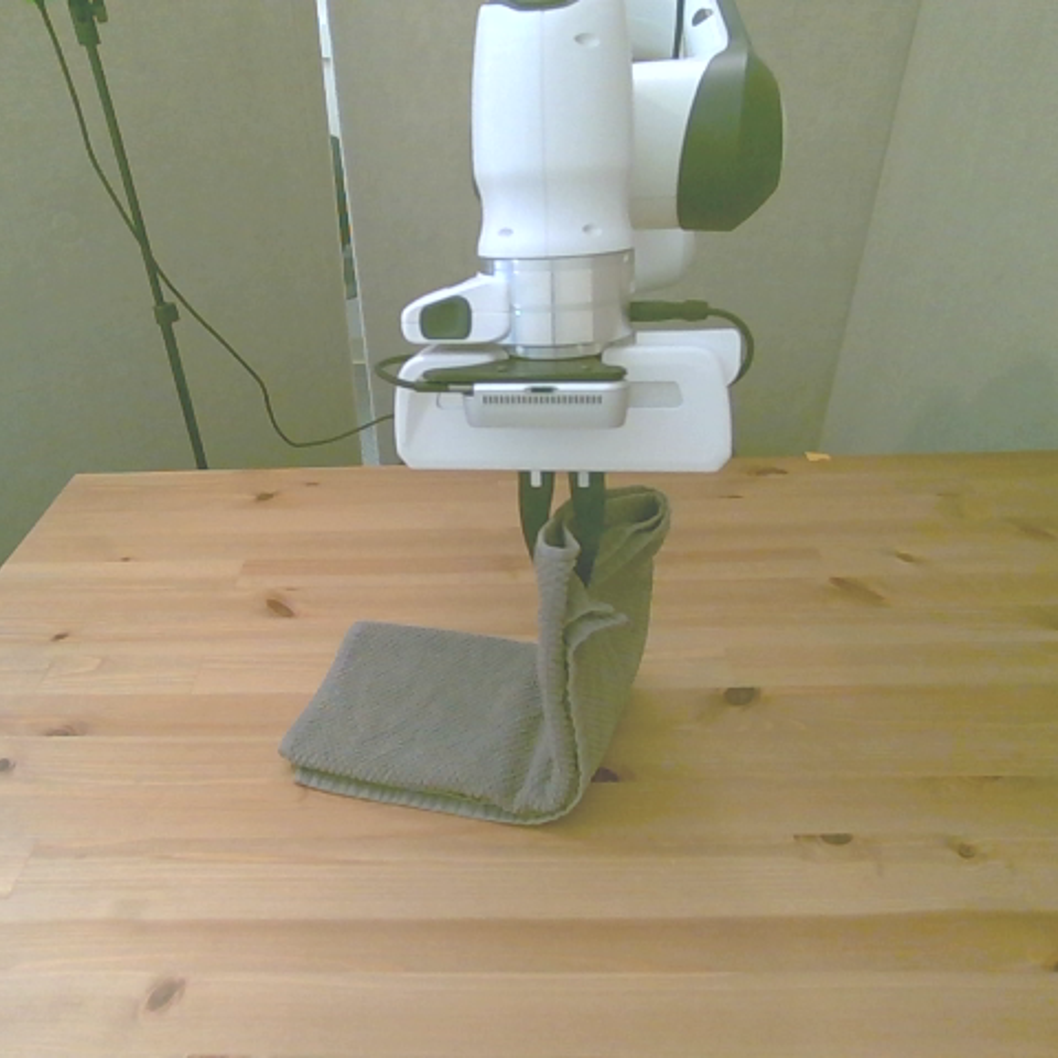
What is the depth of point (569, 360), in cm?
47.4
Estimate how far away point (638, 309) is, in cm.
47.7
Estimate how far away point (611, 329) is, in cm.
46.6
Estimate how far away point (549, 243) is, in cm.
43.9
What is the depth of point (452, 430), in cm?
51.6
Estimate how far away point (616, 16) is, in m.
0.415
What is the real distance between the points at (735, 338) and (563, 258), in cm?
11.0
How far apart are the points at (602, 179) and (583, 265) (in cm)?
4.3
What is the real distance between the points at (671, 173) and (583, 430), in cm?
15.6
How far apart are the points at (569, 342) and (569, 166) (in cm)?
9.1
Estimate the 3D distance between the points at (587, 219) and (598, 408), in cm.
10.5
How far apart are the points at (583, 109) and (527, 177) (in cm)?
4.0
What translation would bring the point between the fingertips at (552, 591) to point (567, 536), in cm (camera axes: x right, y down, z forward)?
0.6, -3.7, -2.9
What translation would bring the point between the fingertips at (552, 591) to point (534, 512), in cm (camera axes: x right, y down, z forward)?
-1.4, -5.2, -3.0
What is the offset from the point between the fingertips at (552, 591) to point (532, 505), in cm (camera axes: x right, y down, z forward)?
-1.6, -5.6, -3.2
